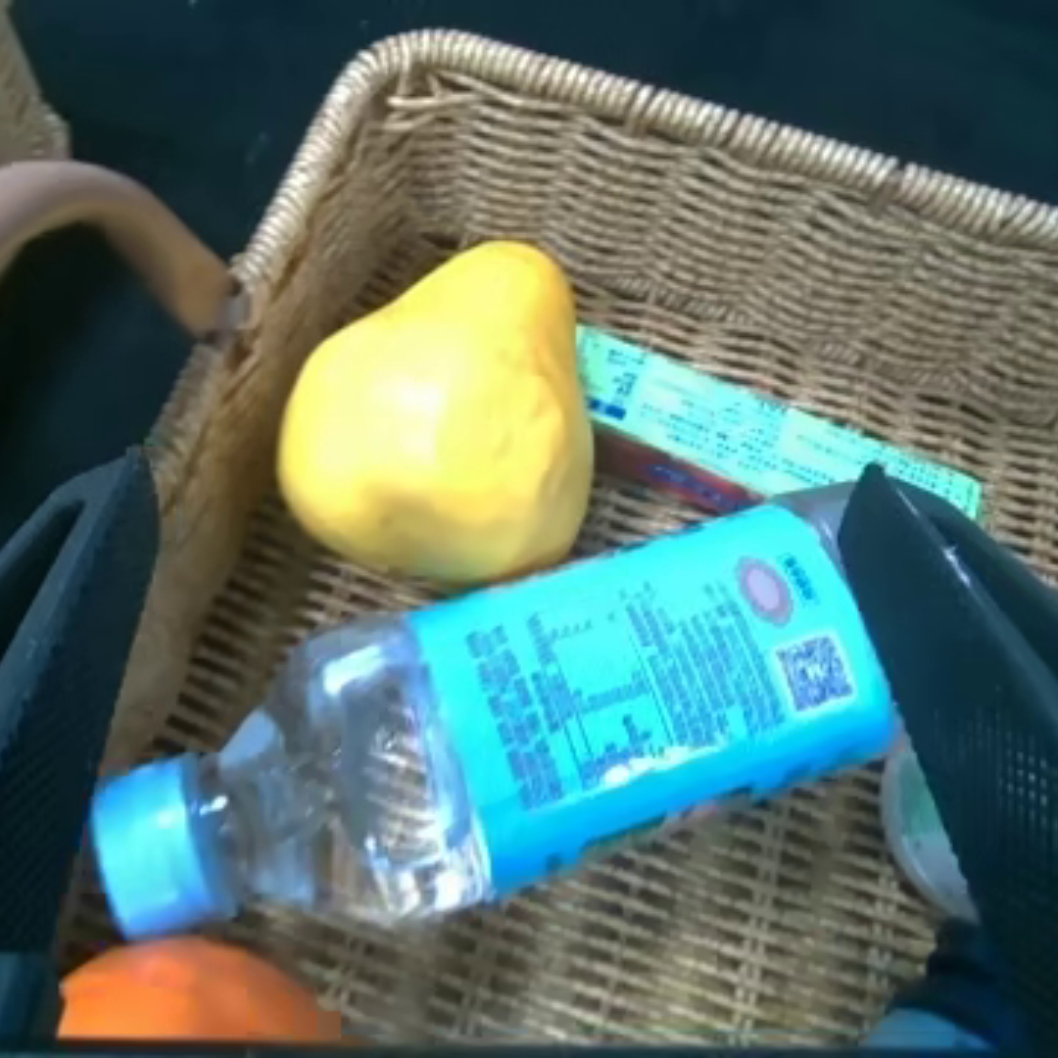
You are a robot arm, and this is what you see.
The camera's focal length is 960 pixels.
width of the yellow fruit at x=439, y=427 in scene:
63 millimetres
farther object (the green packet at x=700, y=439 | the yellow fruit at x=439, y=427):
the green packet
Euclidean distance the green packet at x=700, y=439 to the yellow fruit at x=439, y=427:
85 millimetres
